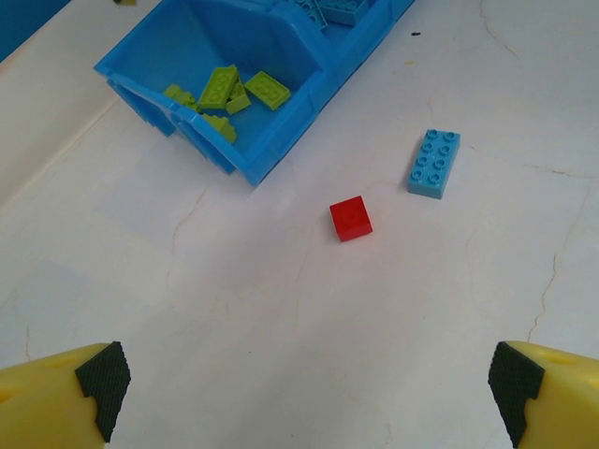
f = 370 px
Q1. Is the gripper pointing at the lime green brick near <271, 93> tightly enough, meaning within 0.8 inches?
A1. nope

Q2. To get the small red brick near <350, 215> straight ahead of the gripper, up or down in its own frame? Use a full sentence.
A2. To aim directly at the small red brick near <350, 215>, the end effector must shift, in its own frame, down.

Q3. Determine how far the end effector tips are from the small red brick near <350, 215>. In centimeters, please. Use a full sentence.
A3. Measured at the fingertips, my distance to the small red brick near <350, 215> is 25 centimeters.

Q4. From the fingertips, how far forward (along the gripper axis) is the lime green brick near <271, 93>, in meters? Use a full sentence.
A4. In the pointing direction, the distance still to close between the jaws and the lime green brick near <271, 93> is 0.41 meters.

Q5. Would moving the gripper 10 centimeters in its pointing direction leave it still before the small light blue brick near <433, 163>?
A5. yep

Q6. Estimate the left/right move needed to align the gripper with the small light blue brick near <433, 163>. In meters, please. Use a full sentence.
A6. Centering the tool tip on the small light blue brick near <433, 163> calls for a sideways translation of 0.12 meters right.

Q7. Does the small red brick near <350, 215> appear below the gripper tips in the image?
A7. Nope.

